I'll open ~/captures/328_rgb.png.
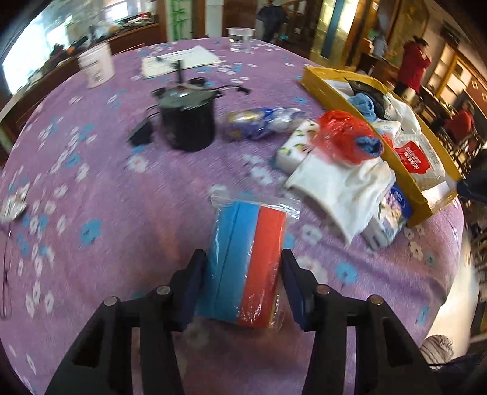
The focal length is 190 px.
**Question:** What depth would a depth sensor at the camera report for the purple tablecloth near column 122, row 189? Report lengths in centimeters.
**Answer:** 15.4 centimetres

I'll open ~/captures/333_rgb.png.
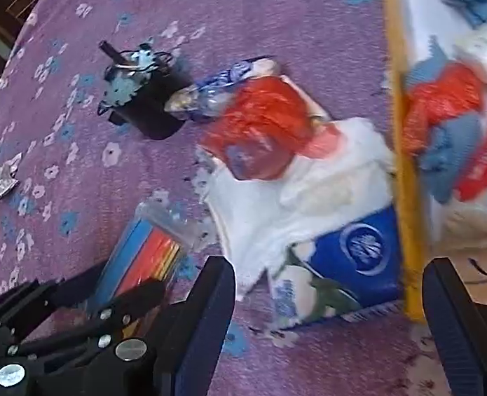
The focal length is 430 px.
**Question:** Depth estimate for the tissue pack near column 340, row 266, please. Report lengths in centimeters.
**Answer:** 19.8 centimetres

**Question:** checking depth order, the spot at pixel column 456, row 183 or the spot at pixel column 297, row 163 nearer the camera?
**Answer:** the spot at pixel column 456, row 183

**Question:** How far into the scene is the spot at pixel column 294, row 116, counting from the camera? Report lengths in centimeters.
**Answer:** 21.6 centimetres

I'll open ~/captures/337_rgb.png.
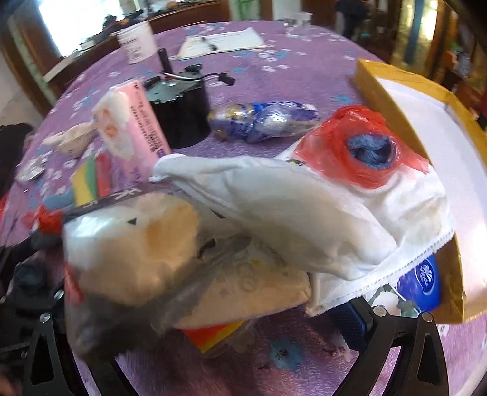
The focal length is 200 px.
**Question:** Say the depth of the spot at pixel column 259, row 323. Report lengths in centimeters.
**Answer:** 9.6 centimetres

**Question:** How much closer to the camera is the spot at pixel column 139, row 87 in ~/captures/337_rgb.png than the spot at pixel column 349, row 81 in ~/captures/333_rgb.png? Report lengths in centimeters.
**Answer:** 16.8 centimetres

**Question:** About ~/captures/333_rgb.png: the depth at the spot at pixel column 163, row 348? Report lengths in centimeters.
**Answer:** 8.6 centimetres

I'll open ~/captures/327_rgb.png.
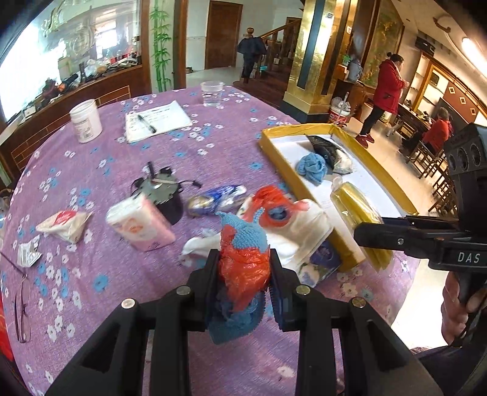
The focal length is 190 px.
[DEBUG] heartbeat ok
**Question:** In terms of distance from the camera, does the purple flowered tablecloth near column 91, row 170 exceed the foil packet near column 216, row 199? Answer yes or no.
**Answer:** yes

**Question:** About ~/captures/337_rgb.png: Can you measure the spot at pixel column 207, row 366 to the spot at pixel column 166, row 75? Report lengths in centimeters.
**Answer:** 21.8 centimetres

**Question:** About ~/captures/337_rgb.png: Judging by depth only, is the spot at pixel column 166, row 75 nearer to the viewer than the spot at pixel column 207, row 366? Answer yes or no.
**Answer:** no

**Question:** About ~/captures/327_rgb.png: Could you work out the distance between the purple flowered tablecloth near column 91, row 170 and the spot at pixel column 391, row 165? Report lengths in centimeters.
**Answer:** 300.8 centimetres

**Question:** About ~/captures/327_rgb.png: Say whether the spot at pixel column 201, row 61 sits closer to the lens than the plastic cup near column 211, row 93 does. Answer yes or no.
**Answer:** no

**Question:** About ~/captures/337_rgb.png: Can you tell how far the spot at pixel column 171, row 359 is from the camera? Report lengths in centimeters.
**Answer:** 8.3 centimetres

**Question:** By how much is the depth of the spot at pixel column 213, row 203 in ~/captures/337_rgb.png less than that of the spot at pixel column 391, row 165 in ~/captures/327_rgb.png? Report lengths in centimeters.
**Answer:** 190.6 centimetres

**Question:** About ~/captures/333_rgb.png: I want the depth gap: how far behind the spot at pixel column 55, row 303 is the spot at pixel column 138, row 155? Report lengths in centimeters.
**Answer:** 8.8 centimetres

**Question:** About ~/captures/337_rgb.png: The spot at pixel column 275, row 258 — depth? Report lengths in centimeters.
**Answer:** 8.1 centimetres

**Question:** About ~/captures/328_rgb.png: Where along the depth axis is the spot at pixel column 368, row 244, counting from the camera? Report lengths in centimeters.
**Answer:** 14.5 centimetres

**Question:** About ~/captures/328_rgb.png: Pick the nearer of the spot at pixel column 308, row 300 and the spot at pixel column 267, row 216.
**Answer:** the spot at pixel column 308, row 300

